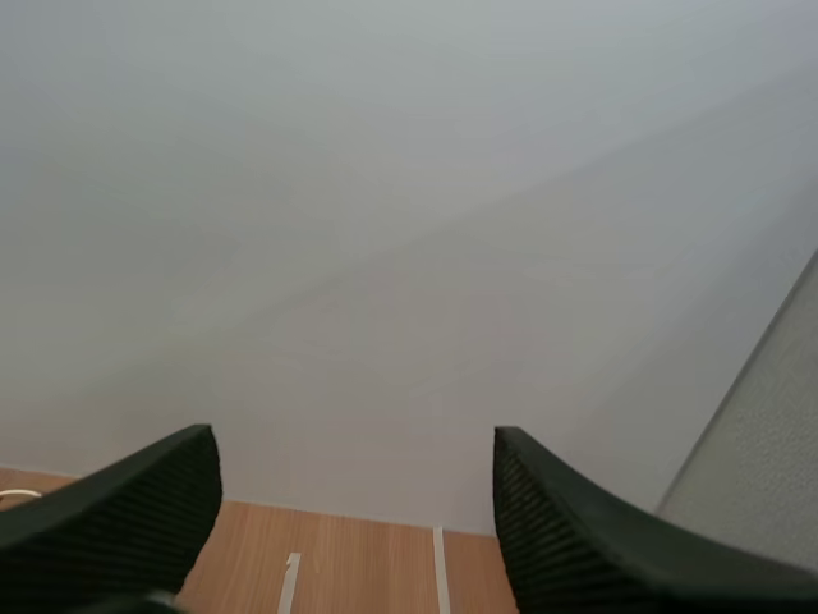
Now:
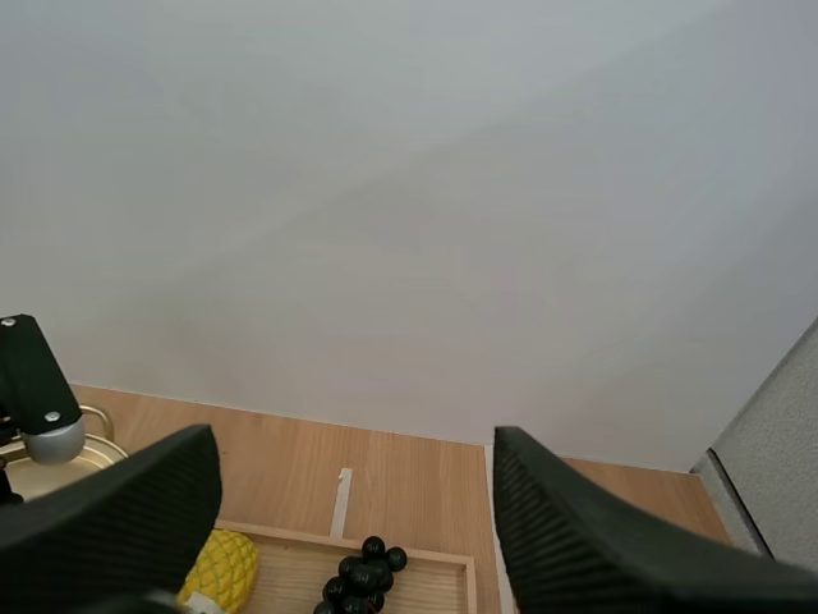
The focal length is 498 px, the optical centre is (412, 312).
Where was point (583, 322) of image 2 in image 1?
[520, 406]
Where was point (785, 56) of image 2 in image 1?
[666, 189]
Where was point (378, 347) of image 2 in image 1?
[330, 429]
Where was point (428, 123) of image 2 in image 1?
[379, 229]
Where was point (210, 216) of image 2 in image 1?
[175, 304]
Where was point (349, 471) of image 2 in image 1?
[297, 556]
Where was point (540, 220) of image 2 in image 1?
[478, 314]
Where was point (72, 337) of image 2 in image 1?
[19, 418]
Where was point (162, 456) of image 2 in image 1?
on the gripper
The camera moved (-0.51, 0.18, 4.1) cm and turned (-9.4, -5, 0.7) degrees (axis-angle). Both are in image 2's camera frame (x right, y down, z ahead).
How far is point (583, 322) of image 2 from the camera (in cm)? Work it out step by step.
In image 1: (520, 406)
Lens distortion: small
Without the rotation = (520, 406) rotated by (9.4, 5, -0.7) degrees = (565, 323)
Disparity in x = 565 - 583 = -18 px
Pixels from centre = 565 - 412 = 153 px
Depth = (focal length * move right - pixels from centre * move ahead) / disparity = (498 * (-0.51) - 153 * 4.1) / (-18) = (-253.98 - 627.3) / (-18) = -881.28 / (-18) = 49.0 cm
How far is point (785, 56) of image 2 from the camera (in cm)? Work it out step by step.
In image 1: (666, 189)
Lens distortion: small
Without the rotation = (666, 189) rotated by (9.4, 5, -0.7) degrees = (739, 85)
Disparity in x = 739 - 785 = -46 px
Pixels from centre = 739 - 412 = 327 px
Depth = (focal length * move right - pixels from centre * move ahead) / disparity = (498 * (-0.51) - 327 * 4.1) / (-46) = (-253.98 - 1340.7) / (-46) = -1594.68 / (-46) = 34.7 cm
